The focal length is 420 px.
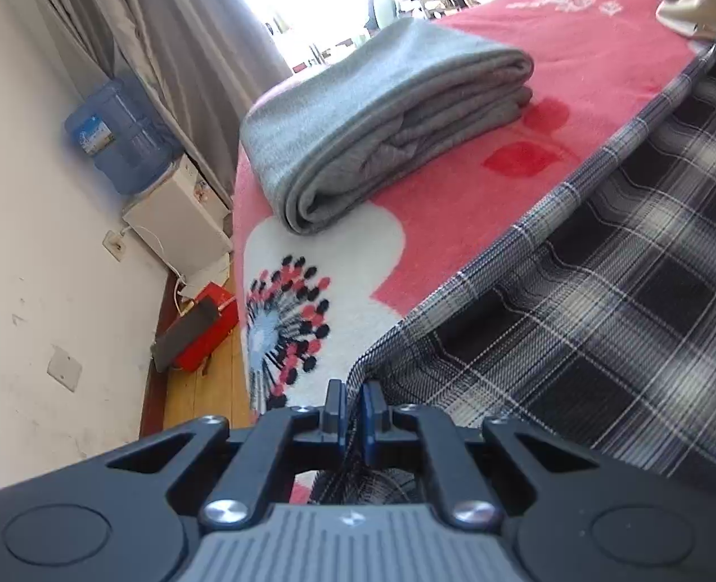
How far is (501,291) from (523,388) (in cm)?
4.4

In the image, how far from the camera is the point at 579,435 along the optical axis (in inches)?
5.27

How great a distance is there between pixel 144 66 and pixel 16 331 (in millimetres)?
976

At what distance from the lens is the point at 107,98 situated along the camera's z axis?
42.50 inches

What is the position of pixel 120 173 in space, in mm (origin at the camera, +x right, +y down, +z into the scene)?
(-798, -397, 1226)

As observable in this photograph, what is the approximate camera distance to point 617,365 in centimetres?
14.3

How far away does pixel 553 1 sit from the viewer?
0.471 metres

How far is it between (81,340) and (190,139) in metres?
0.866

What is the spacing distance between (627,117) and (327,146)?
22.2 cm

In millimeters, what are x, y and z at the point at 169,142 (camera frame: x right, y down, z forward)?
(-661, -524, 1324)

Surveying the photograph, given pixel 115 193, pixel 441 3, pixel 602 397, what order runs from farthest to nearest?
pixel 441 3, pixel 115 193, pixel 602 397

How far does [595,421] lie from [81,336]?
1118 mm

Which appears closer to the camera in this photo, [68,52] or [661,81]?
[661,81]

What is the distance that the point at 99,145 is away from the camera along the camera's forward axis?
44.46 inches

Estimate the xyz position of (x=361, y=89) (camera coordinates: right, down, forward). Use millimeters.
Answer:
(4, -177, 344)

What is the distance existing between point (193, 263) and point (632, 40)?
1442 mm

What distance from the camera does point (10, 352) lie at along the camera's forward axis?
67.7 centimetres

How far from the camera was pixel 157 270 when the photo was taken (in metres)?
1.379

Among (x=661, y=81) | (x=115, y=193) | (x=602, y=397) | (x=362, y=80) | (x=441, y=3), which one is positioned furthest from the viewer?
(x=441, y=3)

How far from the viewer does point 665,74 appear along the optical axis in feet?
0.862

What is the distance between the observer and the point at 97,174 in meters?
1.219

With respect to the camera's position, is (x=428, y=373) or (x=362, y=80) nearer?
(x=428, y=373)

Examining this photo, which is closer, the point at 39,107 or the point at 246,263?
the point at 246,263
